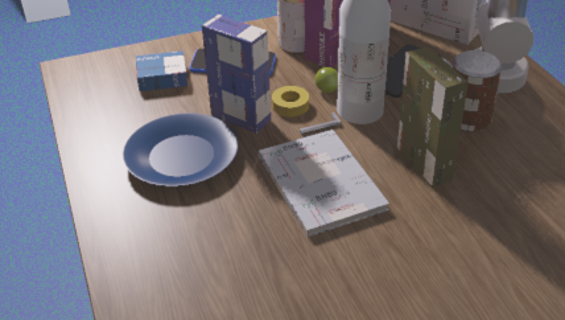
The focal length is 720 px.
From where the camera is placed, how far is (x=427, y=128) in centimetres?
99.7

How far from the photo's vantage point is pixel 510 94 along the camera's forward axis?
1.206 m

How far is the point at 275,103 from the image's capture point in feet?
3.846

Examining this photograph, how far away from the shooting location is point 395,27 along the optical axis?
4.546 feet

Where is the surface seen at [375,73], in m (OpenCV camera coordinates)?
(0.143, -0.133, 1.095)

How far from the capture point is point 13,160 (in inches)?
95.18

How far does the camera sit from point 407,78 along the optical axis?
39.73 inches

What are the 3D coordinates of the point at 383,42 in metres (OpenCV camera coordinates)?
(0.151, -0.175, 1.068)

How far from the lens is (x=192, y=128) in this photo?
1.141 metres

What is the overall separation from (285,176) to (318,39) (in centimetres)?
32.2

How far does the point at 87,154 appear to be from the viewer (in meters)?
1.115

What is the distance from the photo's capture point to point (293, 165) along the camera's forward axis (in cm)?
106.0

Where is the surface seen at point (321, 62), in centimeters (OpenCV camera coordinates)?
(7.0, -17.4, 128.2)
